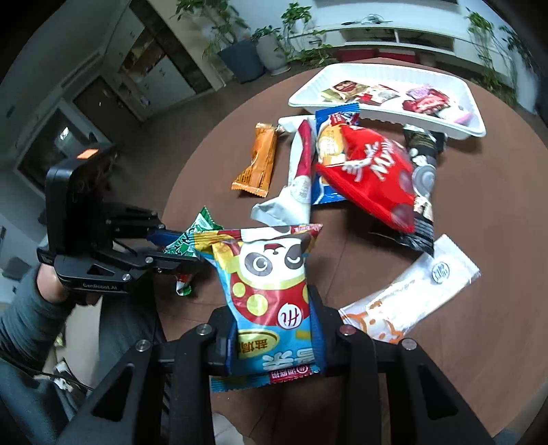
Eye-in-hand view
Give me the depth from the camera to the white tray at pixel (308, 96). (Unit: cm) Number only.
26.2
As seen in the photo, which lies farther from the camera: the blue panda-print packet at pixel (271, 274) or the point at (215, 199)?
point at (215, 199)
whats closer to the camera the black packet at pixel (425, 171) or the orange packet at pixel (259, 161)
black packet
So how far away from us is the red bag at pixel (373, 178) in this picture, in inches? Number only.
4.4
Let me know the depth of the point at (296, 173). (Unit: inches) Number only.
6.8
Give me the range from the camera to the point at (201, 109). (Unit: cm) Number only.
220.9
